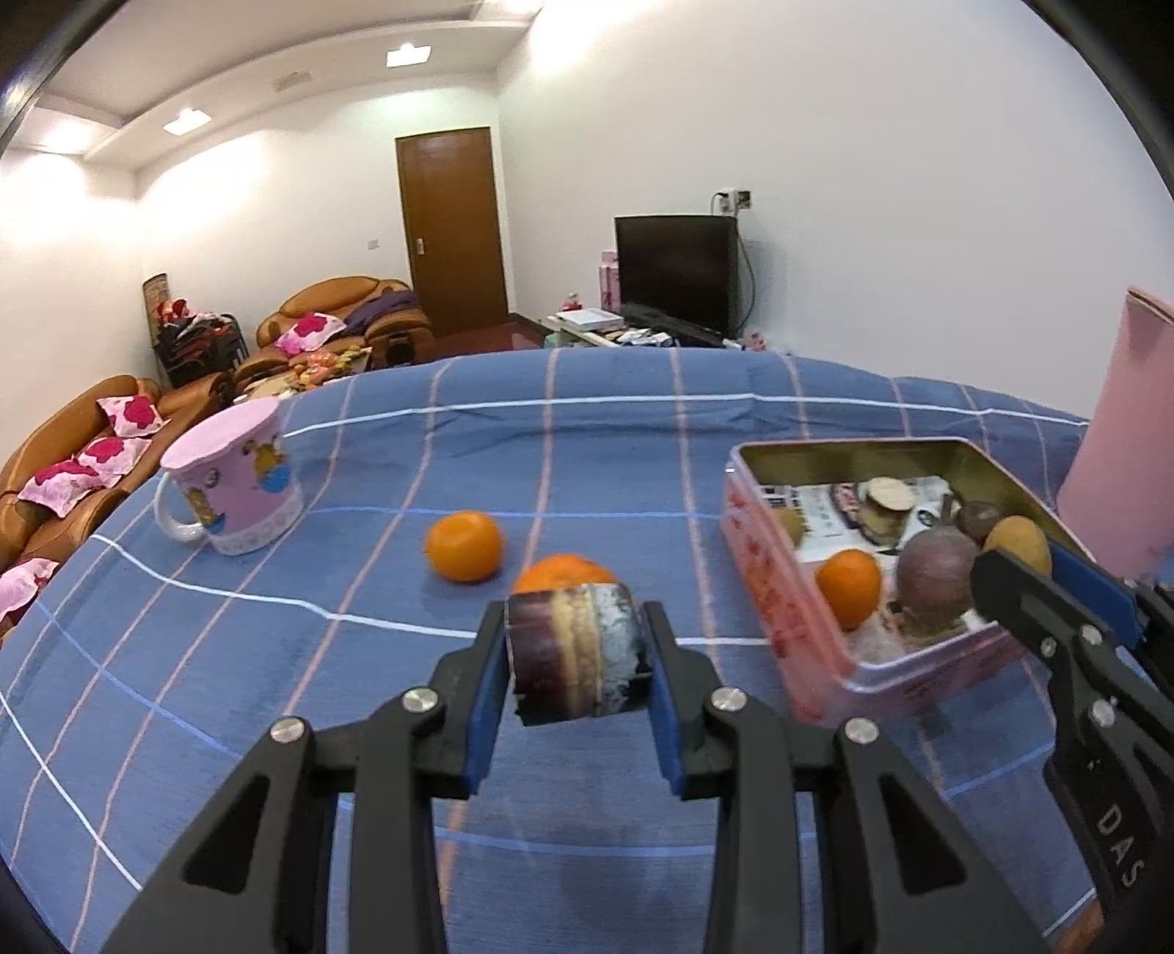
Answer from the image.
To approach the pink cartoon mug from the side away from the orange at pixel (462, 544), do I come in from the right or left, in the camera view? Answer: left
With a horizontal ruler's zero at the left edge of the photo, which has the smaller reading, the orange at pixel (462, 544) or the pink cartoon mug? Answer: the pink cartoon mug
